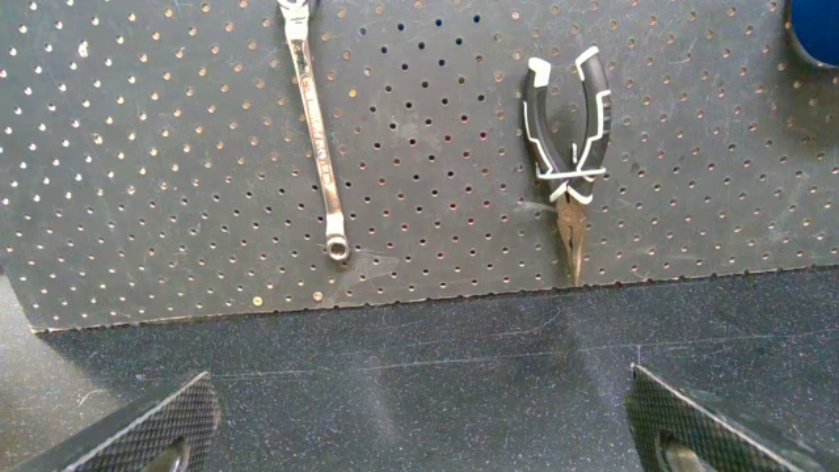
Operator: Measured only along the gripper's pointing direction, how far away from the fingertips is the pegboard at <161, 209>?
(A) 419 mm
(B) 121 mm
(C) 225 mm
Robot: (C) 225 mm
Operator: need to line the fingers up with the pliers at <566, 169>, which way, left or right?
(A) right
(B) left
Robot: (A) right
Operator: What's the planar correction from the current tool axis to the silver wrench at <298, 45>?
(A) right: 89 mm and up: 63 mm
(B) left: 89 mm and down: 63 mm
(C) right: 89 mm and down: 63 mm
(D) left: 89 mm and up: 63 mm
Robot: (D) left: 89 mm and up: 63 mm
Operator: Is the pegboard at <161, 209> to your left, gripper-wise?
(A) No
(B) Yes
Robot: (B) Yes
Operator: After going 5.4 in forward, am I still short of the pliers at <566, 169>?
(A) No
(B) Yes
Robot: (B) Yes
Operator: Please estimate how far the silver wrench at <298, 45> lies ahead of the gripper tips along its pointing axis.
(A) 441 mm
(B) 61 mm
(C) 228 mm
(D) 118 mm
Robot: (C) 228 mm
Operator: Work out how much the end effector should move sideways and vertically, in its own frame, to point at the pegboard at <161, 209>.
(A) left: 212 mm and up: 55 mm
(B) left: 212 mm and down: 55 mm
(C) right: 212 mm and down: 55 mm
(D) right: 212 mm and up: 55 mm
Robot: (B) left: 212 mm and down: 55 mm
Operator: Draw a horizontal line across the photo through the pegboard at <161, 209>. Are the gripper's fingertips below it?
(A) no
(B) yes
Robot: (B) yes
